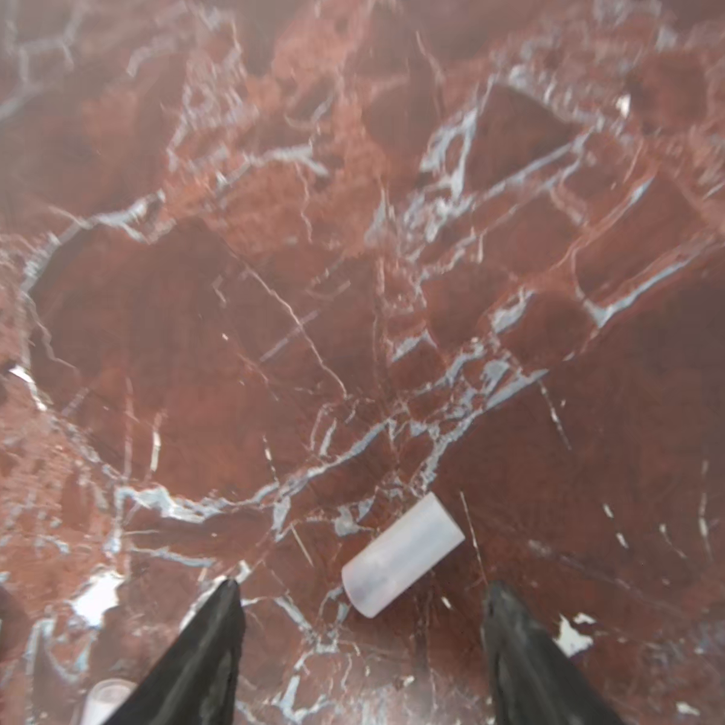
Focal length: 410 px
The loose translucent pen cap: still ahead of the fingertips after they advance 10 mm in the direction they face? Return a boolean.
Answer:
True
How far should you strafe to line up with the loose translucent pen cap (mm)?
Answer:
Right by 12 mm.
